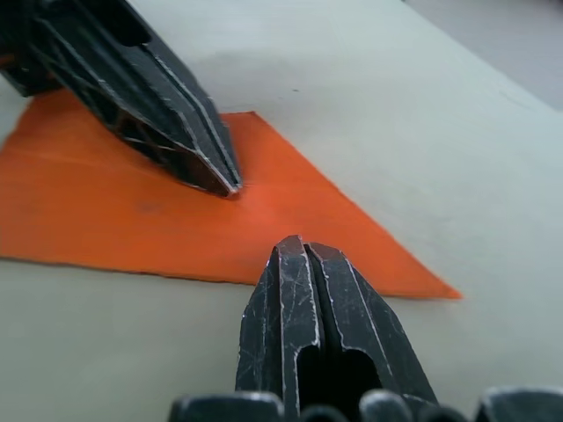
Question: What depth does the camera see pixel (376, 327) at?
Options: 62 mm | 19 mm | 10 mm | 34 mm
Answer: 62 mm

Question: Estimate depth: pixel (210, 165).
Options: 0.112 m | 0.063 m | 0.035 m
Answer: 0.112 m

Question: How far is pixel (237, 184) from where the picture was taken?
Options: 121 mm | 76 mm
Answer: 121 mm

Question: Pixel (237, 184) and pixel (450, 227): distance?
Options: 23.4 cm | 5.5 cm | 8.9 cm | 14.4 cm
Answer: 8.9 cm

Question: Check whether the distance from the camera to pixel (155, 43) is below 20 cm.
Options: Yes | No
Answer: Yes

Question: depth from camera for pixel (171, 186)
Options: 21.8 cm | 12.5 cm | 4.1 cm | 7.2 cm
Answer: 12.5 cm

